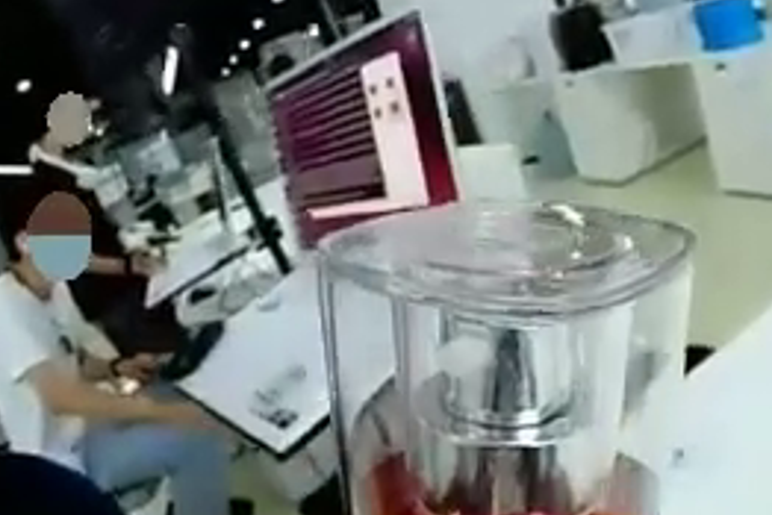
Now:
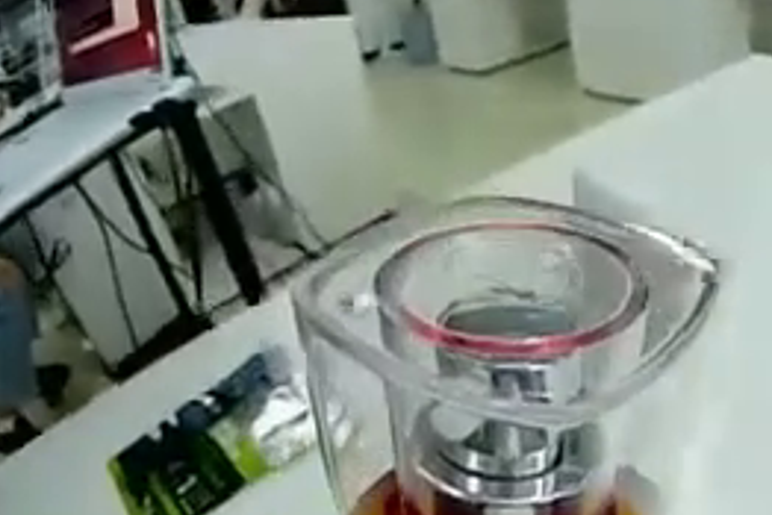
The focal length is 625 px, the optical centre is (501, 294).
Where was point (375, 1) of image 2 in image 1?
[506, 118]
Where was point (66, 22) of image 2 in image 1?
[304, 186]
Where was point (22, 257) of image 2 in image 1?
hidden
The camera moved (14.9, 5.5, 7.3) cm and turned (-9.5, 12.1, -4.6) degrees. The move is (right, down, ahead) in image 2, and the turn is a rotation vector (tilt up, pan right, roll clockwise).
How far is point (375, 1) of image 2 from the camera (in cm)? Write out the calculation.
Same point in image 1: (506, 118)
Lens distortion: too large to triangulate
Depth by eye ≈ 410.2 cm
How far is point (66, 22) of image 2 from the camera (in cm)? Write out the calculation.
Same point in image 1: (304, 186)
Lens distortion: too large to triangulate
Depth by eye ≈ 55.2 cm
